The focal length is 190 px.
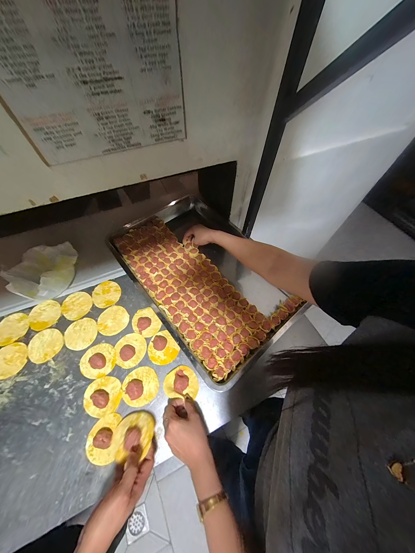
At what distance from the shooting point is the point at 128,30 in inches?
10.53

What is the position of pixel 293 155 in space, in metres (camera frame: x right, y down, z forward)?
(0.258, -0.364, 0.571)

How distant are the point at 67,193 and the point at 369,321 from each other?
0.559 meters

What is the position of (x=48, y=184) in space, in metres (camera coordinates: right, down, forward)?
(-0.315, -0.183, 0.377)

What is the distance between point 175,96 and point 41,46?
7.40 inches

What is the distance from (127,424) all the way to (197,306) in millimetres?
300

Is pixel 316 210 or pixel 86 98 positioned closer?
pixel 86 98

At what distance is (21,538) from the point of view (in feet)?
1.098

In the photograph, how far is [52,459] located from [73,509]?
0.096m

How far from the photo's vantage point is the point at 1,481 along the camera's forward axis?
0.368 meters

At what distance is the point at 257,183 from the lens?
0.533m

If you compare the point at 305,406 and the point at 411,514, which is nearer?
the point at 411,514

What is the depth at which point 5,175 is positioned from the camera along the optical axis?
13.40 inches

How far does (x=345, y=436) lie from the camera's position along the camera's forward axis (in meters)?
0.169

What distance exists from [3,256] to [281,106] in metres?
0.937

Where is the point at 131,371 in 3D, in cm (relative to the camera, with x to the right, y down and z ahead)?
(-18.8, 23.5, 47.0)

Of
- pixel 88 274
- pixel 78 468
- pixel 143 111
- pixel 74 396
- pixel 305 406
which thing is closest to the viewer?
pixel 305 406

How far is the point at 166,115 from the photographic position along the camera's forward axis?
36.4cm

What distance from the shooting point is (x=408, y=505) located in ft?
0.404

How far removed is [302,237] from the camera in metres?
1.024

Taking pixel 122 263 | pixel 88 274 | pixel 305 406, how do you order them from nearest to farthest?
1. pixel 305 406
2. pixel 122 263
3. pixel 88 274

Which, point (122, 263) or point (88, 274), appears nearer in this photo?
point (122, 263)

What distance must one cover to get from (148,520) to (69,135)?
147.4cm
